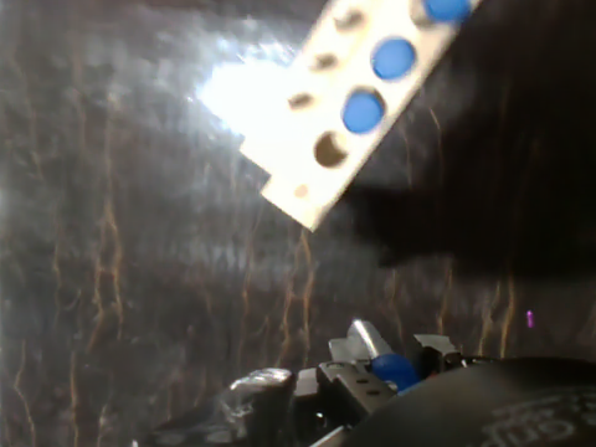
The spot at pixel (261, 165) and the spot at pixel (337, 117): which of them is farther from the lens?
The spot at pixel (261, 165) is deeper.

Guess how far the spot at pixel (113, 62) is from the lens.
Close to 38.9 centimeters.

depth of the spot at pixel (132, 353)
It's roughly 44.2 centimeters from the lens.

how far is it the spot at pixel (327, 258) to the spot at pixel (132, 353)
Best guess: 17.2 centimeters.

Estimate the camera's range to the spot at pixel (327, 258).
Roughly 41.4 centimeters from the viewpoint.

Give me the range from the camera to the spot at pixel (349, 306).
42.1 centimeters.

